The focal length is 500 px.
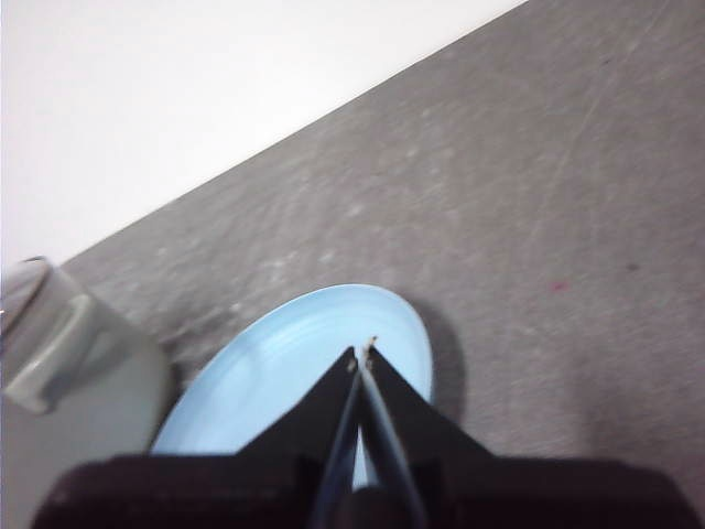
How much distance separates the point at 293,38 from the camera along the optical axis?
705mm

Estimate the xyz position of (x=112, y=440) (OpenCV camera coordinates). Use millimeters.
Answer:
(-150, 107, 302)

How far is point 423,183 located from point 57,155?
0.725m

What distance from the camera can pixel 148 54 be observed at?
738 mm

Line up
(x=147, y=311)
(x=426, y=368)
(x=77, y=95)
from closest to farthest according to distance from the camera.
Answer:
1. (x=426, y=368)
2. (x=147, y=311)
3. (x=77, y=95)

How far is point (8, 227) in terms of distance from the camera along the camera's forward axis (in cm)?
97.4

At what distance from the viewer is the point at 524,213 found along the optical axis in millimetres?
334

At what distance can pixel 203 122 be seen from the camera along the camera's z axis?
0.799 meters

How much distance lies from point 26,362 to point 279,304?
18.7 centimetres

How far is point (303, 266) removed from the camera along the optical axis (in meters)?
0.449

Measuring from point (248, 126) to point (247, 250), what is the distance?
329 millimetres

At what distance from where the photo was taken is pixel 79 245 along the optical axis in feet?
3.237

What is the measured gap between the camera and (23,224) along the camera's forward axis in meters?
0.964

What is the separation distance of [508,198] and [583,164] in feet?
0.173

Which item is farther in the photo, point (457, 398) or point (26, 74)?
point (26, 74)

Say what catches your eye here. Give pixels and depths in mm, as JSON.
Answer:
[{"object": "blue plate", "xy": [286, 375], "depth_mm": 343}]

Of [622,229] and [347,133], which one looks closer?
[622,229]

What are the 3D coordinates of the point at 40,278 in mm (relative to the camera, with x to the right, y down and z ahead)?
(-208, 10, 323)
